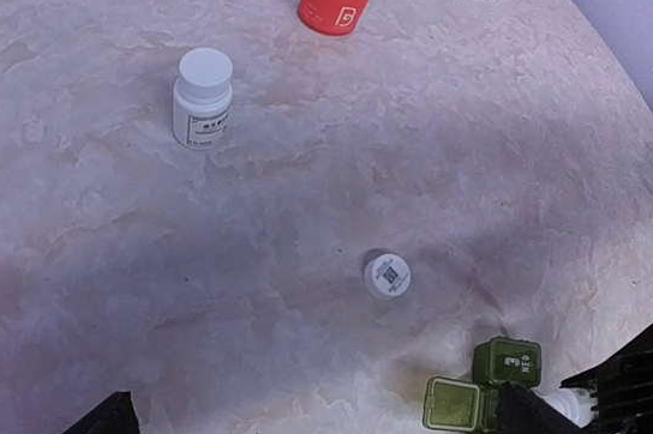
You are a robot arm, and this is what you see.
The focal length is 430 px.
Poking the round white cap at x=387, y=273 so it drifts toward the small white bottle at x=203, y=92: right or left side, as the camera sees it?
Right.
Suppose the small white bottle at x=203, y=92 gets nudged to the right in the picture; would it end up more centred?
Yes.
